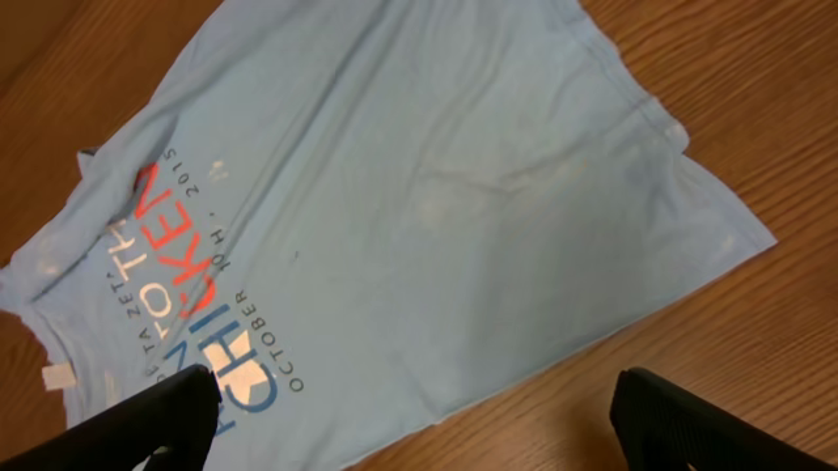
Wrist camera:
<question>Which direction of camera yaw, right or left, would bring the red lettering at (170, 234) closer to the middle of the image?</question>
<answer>left</answer>
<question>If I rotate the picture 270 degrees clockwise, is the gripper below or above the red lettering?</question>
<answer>above</answer>
